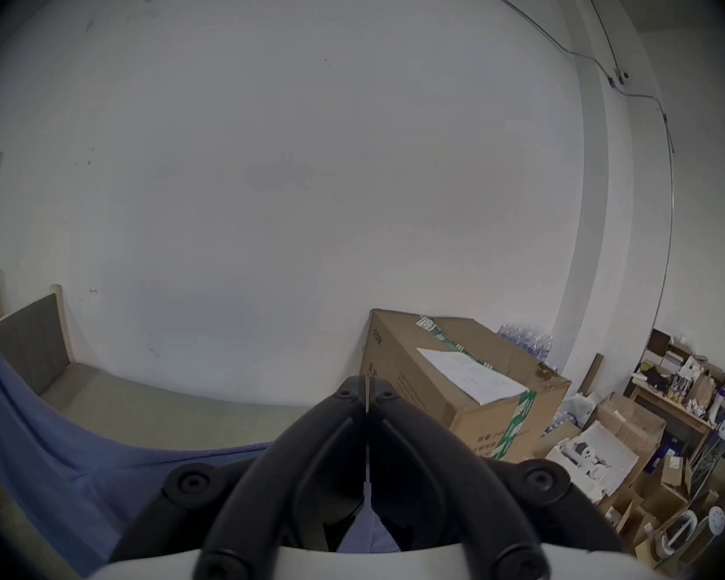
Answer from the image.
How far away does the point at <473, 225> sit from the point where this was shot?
1104 millimeters
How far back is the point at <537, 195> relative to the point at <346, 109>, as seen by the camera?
373 millimeters
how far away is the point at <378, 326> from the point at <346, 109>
880 millimeters
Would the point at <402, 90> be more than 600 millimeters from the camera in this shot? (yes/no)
Yes
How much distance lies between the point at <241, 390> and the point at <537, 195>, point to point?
1899 millimeters
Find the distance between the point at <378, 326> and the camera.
991 millimeters
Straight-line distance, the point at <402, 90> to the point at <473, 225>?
711 millimeters
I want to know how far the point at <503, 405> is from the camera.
560 millimeters
